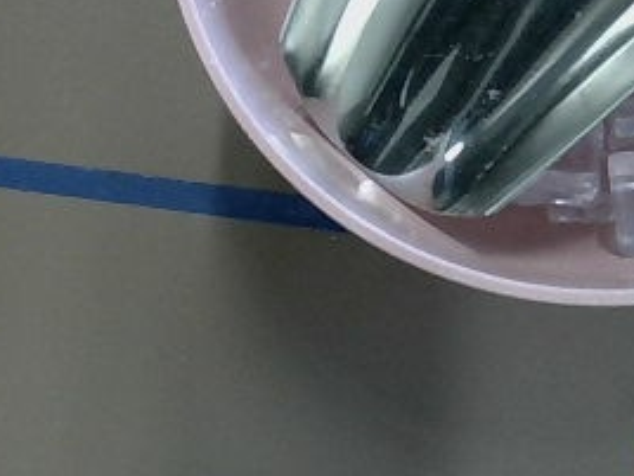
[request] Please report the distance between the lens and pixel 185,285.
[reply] 14 in
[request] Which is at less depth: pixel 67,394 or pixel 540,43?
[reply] pixel 540,43
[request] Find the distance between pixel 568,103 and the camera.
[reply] 10 in
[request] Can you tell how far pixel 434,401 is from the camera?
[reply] 13 in
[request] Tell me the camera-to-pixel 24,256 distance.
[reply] 14 in
